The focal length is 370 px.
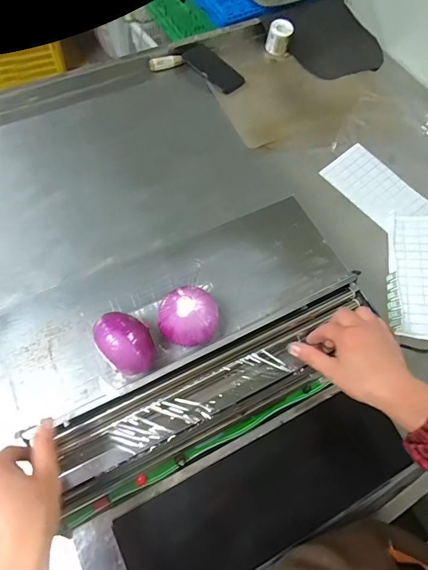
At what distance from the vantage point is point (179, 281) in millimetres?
521

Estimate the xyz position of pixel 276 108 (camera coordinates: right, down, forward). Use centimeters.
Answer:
(15.2, -43.0, 89.9)

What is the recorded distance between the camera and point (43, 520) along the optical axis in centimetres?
30.9

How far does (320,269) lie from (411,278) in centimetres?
29.6

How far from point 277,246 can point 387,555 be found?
39.3cm

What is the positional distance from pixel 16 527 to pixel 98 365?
20.1cm

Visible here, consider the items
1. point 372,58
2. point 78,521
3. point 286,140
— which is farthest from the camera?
point 372,58

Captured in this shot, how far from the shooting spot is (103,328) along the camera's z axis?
0.421 m

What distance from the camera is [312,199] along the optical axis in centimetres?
85.5

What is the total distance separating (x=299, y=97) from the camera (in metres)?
0.901

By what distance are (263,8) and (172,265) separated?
2.997ft

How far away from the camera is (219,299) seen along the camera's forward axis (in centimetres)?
51.9

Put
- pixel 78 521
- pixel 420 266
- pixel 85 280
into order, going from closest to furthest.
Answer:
1. pixel 78 521
2. pixel 85 280
3. pixel 420 266

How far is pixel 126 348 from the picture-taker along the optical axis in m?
0.416

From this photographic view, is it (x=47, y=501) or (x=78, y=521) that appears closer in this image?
(x=47, y=501)

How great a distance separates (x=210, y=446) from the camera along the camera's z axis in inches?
19.08

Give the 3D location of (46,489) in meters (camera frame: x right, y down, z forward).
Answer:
(-0.150, 0.183, 0.331)

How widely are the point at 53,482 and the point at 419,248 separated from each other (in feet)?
2.470

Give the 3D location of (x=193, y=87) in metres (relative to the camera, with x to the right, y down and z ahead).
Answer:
(-0.051, -0.499, 0.933)

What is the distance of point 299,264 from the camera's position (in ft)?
1.832

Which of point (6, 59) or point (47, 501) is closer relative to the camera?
point (47, 501)

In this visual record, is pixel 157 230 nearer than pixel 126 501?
No

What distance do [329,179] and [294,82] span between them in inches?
11.62
